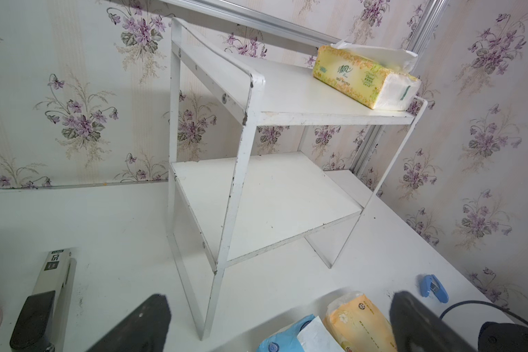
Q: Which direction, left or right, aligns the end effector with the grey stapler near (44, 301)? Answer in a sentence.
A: To grasp the grey stapler near (44, 301), the jaws have to slide left.
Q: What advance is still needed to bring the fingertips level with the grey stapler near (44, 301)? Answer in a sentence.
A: The fingertips would draw level with the grey stapler near (44, 301) after a forward move of 123 mm.
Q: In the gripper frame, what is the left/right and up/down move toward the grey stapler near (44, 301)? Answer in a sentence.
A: Move the gripper 287 mm to the left and 170 mm down.
